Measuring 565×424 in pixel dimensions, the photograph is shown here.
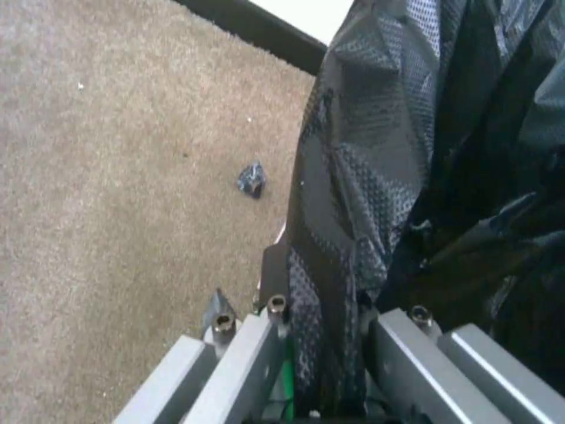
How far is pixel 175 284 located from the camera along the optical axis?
36.9 centimetres

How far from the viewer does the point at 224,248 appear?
40.3 cm

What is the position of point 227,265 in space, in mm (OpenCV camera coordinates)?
(-75, 52, 398)

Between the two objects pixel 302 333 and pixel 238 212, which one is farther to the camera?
pixel 238 212

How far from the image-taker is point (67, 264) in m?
0.333

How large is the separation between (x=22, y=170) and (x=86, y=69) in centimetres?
13.3

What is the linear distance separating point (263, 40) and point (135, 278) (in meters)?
0.359

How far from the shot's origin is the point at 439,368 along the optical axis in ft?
0.240

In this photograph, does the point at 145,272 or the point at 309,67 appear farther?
the point at 309,67

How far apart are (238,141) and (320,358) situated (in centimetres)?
39.1

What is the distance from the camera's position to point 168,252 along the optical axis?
37.6cm

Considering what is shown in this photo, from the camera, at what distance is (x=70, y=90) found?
38.6 centimetres

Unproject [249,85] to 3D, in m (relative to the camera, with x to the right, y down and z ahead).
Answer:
(-0.054, -0.167, 0.489)

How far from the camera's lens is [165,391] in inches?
2.87

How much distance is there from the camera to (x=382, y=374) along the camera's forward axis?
0.299 feet

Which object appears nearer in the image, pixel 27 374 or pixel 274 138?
pixel 27 374

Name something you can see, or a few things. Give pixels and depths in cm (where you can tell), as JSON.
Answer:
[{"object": "small scrap", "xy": [252, 179], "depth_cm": 44.3}, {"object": "bag", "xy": [335, 247]}]

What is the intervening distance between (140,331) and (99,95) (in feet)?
0.826
